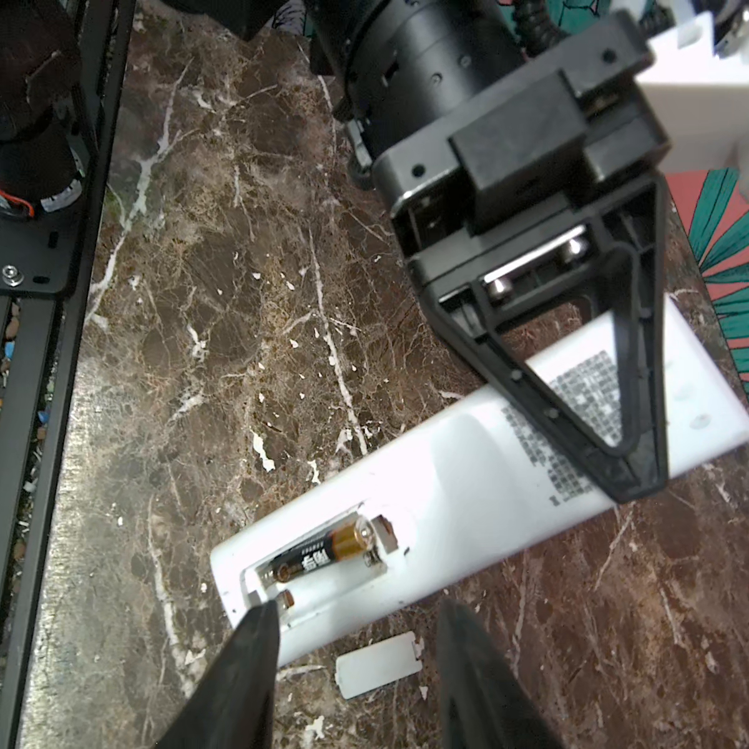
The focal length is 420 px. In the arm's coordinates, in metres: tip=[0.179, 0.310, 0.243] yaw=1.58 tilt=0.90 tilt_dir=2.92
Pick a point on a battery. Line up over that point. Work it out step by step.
Battery: at (344, 542)
Spot straight below the gripper: (301, 610)
Offset right in the picture ≈ 0.009 m
Offset up in the picture ≈ 0.021 m
Picture right, in the arm's axes = (cos(yaw), sin(yaw)) = (cos(1.58), sin(1.58)) = (-0.009, 1.000)
Picture up, in the arm's axes = (-sin(yaw), cos(yaw)) = (-1.000, -0.009)
Move = offset right · picture right + offset up · picture up = 0.009 · (-0.009, 1.000) + 0.021 · (-1.000, -0.009) = (-0.021, 0.009) m
Target = tip + move = (0.179, 0.310) + (-0.021, 0.009) = (0.158, 0.319) m
Distance to move = √((-0.021)² + 0.009²) = 0.023 m
Already lined up (within 0.02 m)? 0.023 ≥ 0.02, so no
